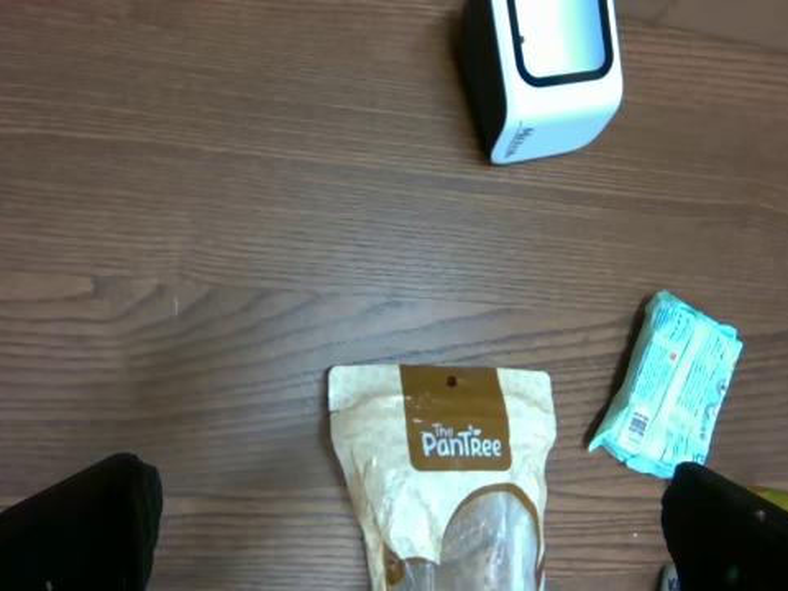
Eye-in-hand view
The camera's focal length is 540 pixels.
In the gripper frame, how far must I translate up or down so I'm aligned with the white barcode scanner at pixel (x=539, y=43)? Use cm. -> 6.8 cm up
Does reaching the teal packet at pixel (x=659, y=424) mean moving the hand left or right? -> Right
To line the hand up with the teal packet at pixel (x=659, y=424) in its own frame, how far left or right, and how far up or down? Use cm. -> 17.1 cm right, then 16.3 cm down
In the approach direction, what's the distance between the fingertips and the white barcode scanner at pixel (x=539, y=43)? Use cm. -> 29.7 cm
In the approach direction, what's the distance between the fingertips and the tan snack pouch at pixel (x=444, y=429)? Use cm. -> 17.8 cm
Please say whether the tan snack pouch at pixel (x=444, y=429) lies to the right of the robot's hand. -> Yes
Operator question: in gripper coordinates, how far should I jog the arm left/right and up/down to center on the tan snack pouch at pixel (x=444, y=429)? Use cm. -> 2.2 cm right, then 13.7 cm down
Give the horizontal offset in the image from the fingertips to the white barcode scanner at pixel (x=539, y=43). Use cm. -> 8.2 cm right
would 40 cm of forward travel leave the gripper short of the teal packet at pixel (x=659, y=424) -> No
